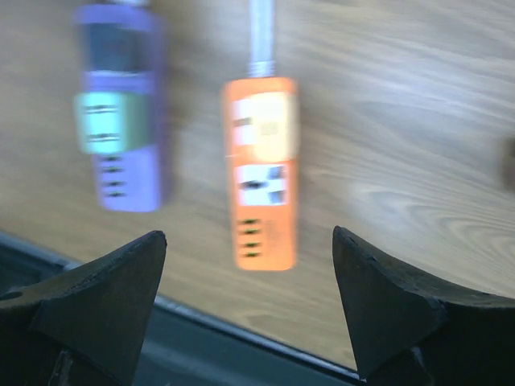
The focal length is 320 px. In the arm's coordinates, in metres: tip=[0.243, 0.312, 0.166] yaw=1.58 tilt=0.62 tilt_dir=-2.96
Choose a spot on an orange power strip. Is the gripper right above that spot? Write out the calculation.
Orange power strip: pixel (261, 173)
Where the gripper would land: (269, 182)
Gap right in the image ≈ -0.006 m
Gap up in the image ≈ 0.007 m
Image right, in the arm's axes = (cos(yaw), sin(yaw)) = (cos(1.58), sin(1.58)) = (-0.009, 1.000)
Image up, in the arm's axes = (-sin(yaw), cos(yaw)) = (-1.000, -0.009)
Move = gap right × image right + gap up × image up = -0.006 × (-0.009, 1.000) + 0.007 × (-1.000, -0.009) = (-0.007, -0.006) m
Goal = tip + move = (0.243, 0.312) + (-0.007, -0.006) = (0.236, 0.306) m
Distance to move = √((-0.007)² + (-0.006)²) = 0.009 m
Lined up (within 0.02 m)? 0.009 < 0.02, so yes
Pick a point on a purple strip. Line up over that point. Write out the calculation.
Purple strip: pixel (132, 181)
Where the gripper would land: (269, 182)
Gap right in the image ≈ -0.115 m
Gap up in the image ≈ 0.000 m
Image right, in the arm's axes = (cos(yaw), sin(yaw)) = (cos(1.58), sin(1.58)) = (-0.009, 1.000)
Image up, in the arm's axes = (-sin(yaw), cos(yaw)) = (-1.000, -0.009)
Move = gap right × image right + gap up × image up = -0.115 × (-0.009, 1.000) + 0.000 × (-1.000, -0.009) = (0.001, -0.115) m
Goal = tip + move = (0.243, 0.312) + (0.001, -0.115) = (0.244, 0.197) m
Distance to move = √(0.001² + (-0.115)²) = 0.115 m
Lined up already (within 0.02 m)? 0.115 ≥ 0.02, so no
